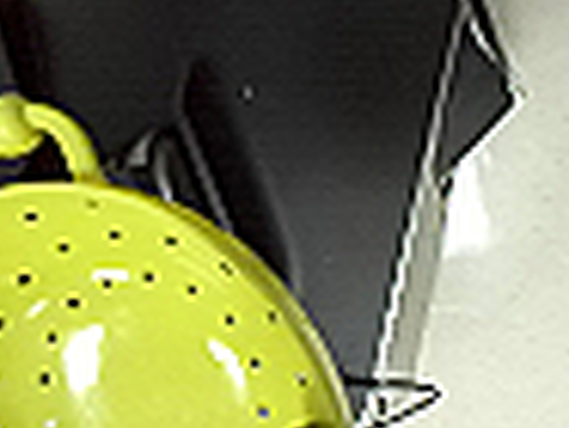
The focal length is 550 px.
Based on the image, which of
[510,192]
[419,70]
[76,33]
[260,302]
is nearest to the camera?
[260,302]

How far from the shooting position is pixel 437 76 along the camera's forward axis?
1.336 ft

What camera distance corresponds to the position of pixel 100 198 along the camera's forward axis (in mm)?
134

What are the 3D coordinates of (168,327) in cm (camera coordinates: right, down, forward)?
(-3.2, 3.1, 15.1)

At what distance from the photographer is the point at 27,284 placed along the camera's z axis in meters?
0.146

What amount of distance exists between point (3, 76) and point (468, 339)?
2.152 ft

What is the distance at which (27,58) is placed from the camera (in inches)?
23.19

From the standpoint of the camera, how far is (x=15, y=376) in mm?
150

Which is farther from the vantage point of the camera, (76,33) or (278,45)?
(76,33)

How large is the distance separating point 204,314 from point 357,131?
30.5 cm

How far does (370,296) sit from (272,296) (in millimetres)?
299

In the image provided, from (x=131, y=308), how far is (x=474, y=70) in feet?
1.147

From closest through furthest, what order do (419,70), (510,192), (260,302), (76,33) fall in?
(260,302), (419,70), (76,33), (510,192)

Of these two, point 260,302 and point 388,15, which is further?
point 388,15

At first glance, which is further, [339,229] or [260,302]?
[339,229]

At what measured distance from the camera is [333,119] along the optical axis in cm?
43.5

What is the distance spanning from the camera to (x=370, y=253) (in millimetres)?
430

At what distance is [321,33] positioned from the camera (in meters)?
0.436

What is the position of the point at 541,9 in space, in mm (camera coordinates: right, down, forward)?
(293, -236, 655)

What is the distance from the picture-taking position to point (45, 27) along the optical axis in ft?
1.945

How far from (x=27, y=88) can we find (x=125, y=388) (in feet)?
1.680

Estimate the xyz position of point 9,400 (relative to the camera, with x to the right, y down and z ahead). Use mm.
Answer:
(-76, 52, 149)

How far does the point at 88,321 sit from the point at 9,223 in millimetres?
36
